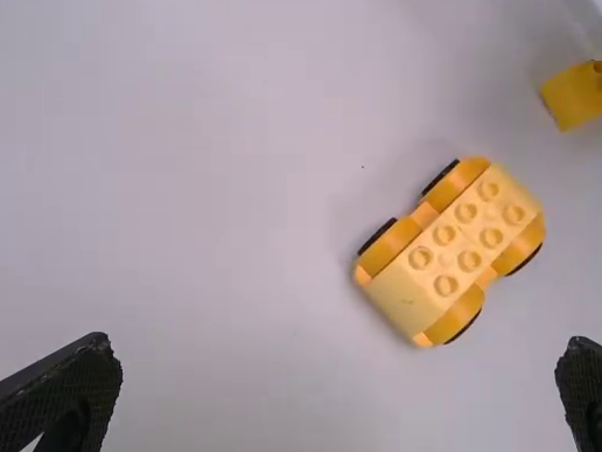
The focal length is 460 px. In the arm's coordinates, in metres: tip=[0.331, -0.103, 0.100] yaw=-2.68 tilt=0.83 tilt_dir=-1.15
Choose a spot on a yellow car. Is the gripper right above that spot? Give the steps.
Yellow car: at (426, 268)
Going straight down, the gripper lands at: (323, 367)
Offset right in the picture ≈ 0.044 m
Offset up in the picture ≈ 0.041 m
Picture right, in the arm's axes = (cos(yaw), sin(yaw)) = (cos(-2.68), sin(-2.68)) = (-0.895, -0.445)
Picture up, in the arm's axes = (-sin(yaw), cos(yaw)) = (0.445, -0.895)
Move = offset right × picture right + offset up × picture up = 0.044 × (-0.895, -0.445) + 0.041 × (0.445, -0.895) = (-0.021, -0.056) m
Goal = tip + move = (0.331, -0.103) + (-0.021, -0.056) = (0.310, -0.159) m
Length of the move = √((-0.021)² + (-0.056)²) = 0.060 m
Lined up (within 0.02 m)? 0.060 ≥ 0.02, so no
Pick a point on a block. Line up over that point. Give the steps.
Block: at (593, 89)
Going straight down, the gripper lands at: (323, 367)
Offset right in the picture ≈ 0.151 m
Offset up in the picture ≈ 0.147 m
Picture right, in the arm's axes = (cos(yaw), sin(yaw)) = (cos(-2.68), sin(-2.68)) = (-0.895, -0.445)
Picture up, in the arm's axes = (-sin(yaw), cos(yaw)) = (0.445, -0.895)
Move = offset right × picture right + offset up × picture up = 0.151 × (-0.895, -0.445) + 0.147 × (0.445, -0.895) = (-0.070, -0.199) m
Goal = tip + move = (0.331, -0.103) + (-0.070, -0.199) = (0.261, -0.302) m
Length of the move = √((-0.070)² + (-0.199)²) = 0.211 m
Lined up before the move (within 0.02 m)? 0.211 ≥ 0.02, so no
